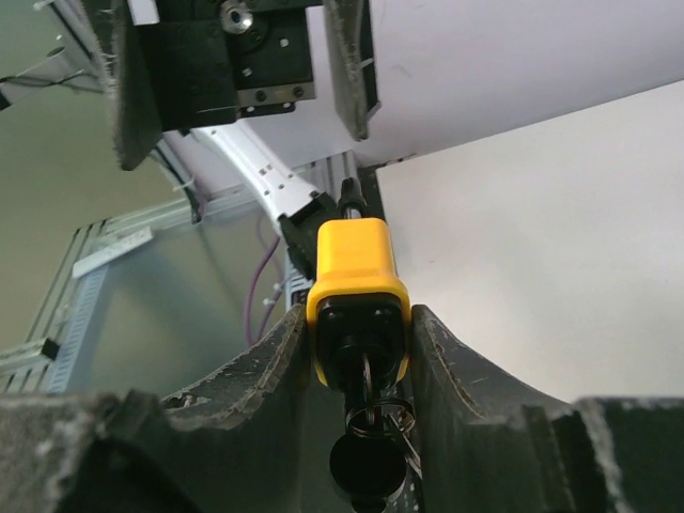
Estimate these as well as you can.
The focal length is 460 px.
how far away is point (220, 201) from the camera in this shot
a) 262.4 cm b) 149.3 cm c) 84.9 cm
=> c
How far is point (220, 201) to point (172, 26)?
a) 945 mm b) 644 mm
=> b
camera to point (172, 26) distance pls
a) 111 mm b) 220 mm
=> b
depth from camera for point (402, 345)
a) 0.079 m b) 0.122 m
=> b
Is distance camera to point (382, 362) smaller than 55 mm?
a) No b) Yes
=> a
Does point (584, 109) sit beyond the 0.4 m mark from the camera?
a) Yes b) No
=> a
